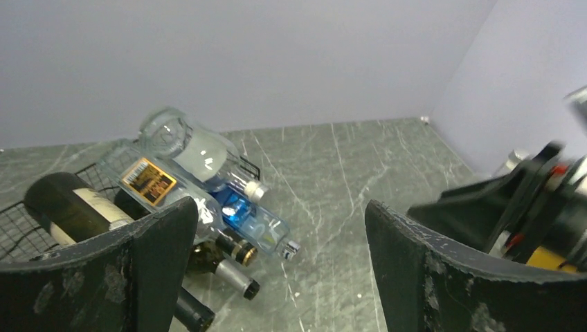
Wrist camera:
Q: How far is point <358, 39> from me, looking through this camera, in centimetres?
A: around 72.3 centimetres
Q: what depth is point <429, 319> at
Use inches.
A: around 3.2 inches
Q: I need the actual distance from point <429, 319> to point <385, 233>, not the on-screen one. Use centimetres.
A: around 4.0 centimetres
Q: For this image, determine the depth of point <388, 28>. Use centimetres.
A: around 72.6 centimetres
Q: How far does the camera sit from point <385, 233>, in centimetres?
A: around 11.7 centimetres
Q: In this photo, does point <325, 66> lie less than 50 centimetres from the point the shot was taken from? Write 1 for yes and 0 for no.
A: 0
